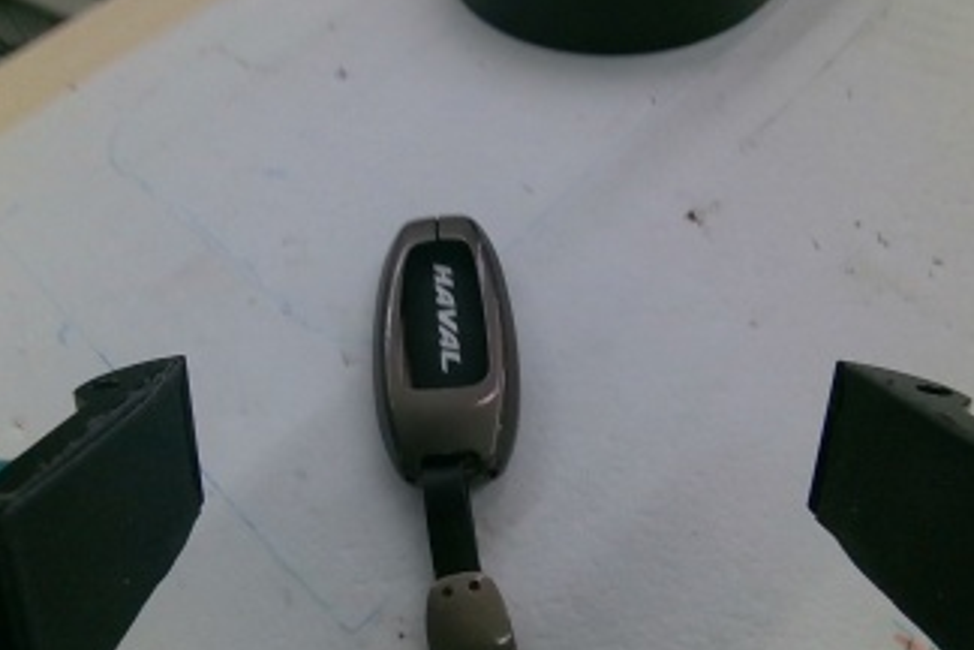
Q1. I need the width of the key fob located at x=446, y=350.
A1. 4.0 cm.

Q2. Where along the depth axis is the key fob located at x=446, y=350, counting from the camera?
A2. 18.7 cm.

